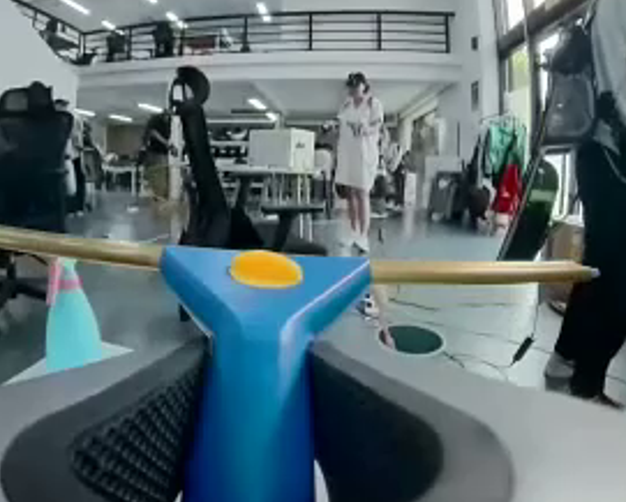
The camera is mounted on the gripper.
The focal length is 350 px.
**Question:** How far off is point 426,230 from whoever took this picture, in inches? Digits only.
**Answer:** 187.5

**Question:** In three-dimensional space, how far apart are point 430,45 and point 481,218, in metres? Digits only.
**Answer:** 3.548

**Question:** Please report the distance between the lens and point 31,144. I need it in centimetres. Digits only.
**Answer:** 148.3

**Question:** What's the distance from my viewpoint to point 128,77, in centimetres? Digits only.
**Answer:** 596.4

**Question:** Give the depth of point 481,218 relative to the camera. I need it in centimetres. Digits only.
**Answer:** 495.1

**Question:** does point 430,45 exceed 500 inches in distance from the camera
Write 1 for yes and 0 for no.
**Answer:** 0

